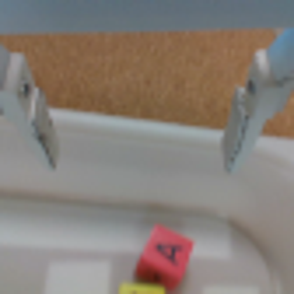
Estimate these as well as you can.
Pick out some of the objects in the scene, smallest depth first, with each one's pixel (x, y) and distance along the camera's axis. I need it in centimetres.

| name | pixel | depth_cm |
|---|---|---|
| red letter block | [166, 257] | 28.1 |
| white plastic bin | [82, 225] | 32.2 |

